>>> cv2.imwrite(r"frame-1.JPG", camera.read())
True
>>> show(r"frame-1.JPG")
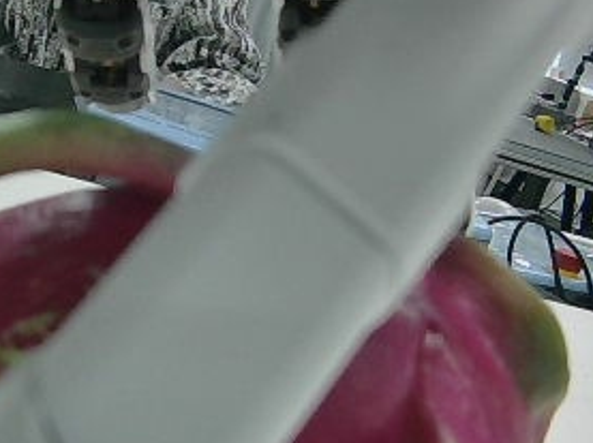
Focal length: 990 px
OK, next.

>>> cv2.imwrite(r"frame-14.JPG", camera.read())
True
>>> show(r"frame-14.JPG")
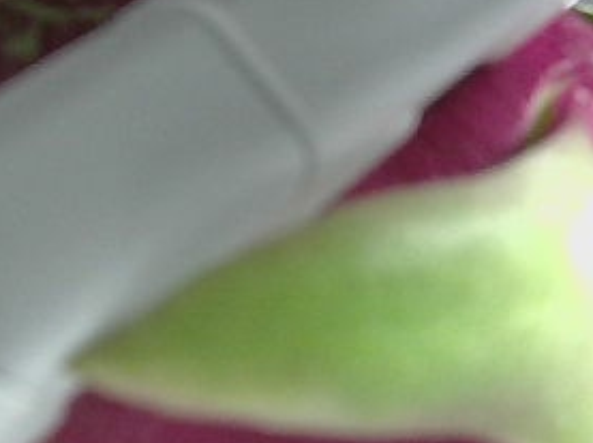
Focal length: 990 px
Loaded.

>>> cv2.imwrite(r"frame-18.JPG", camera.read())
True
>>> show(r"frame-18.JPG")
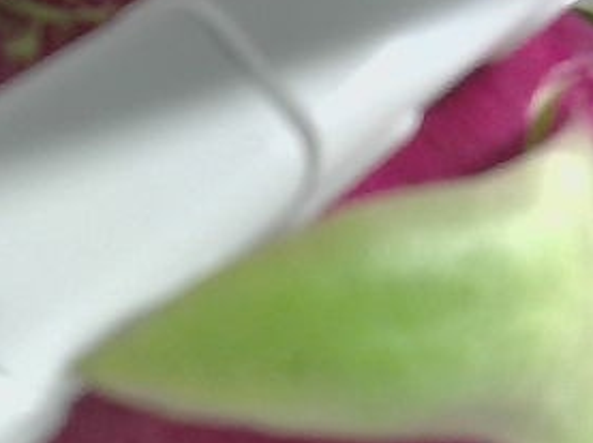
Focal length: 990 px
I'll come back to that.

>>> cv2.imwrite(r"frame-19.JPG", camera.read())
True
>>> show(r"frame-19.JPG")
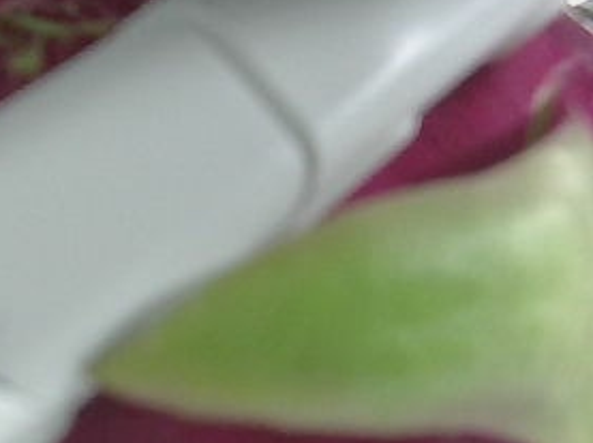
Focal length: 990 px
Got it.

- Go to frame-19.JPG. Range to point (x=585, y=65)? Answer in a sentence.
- It's about 9.0 cm away.
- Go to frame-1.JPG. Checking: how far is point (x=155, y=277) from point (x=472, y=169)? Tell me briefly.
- About 2.5 cm apart.
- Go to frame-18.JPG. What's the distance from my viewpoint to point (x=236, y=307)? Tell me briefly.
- Close to 6.9 cm.
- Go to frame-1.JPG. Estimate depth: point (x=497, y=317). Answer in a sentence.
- I'd say 15.0 cm.
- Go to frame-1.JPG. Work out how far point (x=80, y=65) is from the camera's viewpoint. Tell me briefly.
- About 15.8 cm.
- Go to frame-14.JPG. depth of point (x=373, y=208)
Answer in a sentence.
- The depth is 7.5 cm.
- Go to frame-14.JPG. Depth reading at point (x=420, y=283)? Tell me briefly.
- Looks like 7.4 cm.
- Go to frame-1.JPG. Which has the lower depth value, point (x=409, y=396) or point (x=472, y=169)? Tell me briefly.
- Looks like point (x=472, y=169).
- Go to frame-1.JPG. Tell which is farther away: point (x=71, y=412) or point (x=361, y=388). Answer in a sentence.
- It would be point (x=361, y=388).
